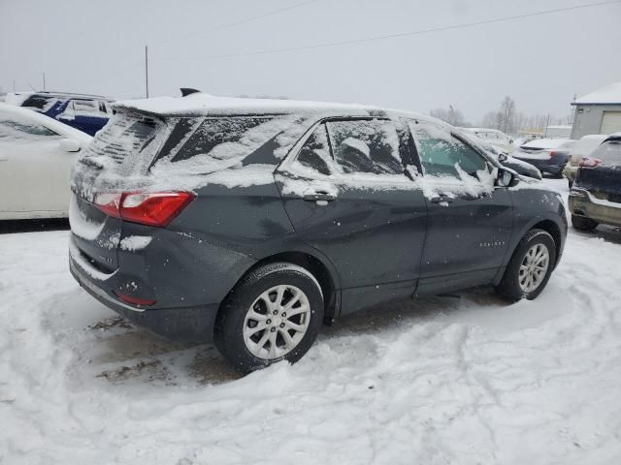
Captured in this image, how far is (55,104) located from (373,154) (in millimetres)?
10144

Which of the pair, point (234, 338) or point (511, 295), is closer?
point (234, 338)

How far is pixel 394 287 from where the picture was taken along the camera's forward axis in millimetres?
3570

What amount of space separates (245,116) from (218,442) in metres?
1.81

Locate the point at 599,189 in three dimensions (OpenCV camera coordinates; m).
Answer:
(4.20, -0.63, 7.23)

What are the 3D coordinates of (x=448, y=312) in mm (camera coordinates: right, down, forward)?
(1210, 700, 4344)

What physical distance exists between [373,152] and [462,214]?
911 mm

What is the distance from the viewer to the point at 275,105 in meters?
3.14

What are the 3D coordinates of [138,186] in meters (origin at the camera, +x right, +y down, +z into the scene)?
(-0.91, -0.24, 2.63)

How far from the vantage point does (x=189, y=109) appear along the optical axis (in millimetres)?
2824

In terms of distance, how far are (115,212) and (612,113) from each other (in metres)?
38.6

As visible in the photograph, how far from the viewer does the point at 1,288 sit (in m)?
4.15

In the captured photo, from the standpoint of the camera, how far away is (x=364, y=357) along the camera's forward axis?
3.43 m

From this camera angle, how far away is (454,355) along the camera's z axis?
3506 mm

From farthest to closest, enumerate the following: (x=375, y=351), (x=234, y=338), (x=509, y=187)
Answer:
(x=509, y=187) → (x=375, y=351) → (x=234, y=338)

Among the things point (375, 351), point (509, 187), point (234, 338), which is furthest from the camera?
point (509, 187)

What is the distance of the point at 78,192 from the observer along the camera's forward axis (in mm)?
3160

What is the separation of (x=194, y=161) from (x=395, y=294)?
1743 millimetres

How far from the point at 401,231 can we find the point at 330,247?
60 cm

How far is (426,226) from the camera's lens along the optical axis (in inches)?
141

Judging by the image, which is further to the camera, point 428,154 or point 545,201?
point 545,201

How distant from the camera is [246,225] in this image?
2805 millimetres

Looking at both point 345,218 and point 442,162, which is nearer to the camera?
point 345,218
